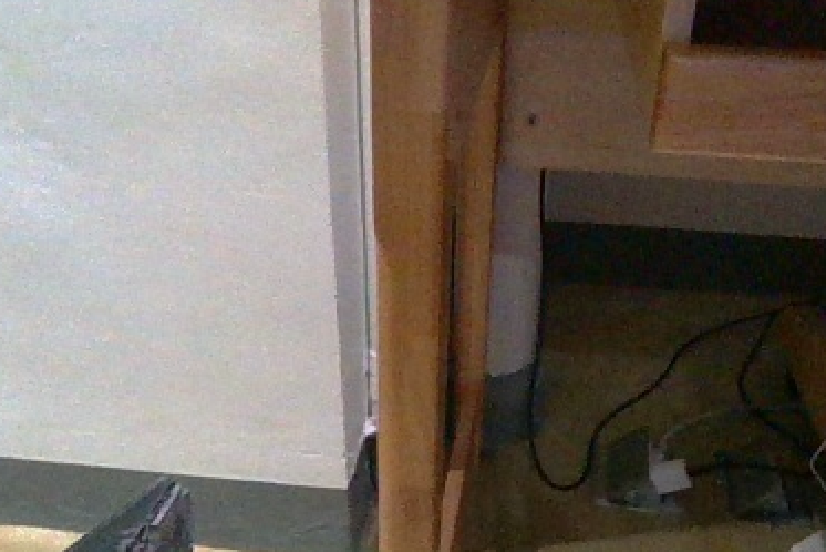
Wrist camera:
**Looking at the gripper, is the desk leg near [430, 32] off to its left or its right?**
Left

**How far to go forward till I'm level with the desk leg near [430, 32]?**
13.5 in

